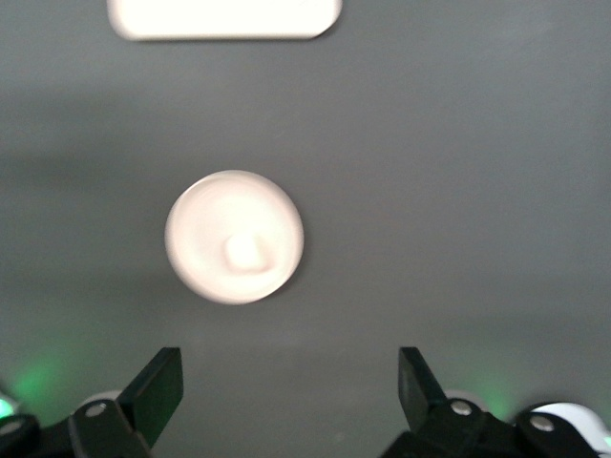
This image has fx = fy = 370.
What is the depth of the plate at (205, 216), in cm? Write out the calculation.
True size ≈ 19.5 cm
Edges: (191, 187), (278, 288)
Apparent size = √((278 - 191)² + (288 - 187)²) = 133 px
Distance = focal length × true size / apparent size = 370 × 19.5 / 133 = 54.2 cm
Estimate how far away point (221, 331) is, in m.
0.610
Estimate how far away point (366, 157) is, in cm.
53.2
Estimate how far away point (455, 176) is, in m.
0.530
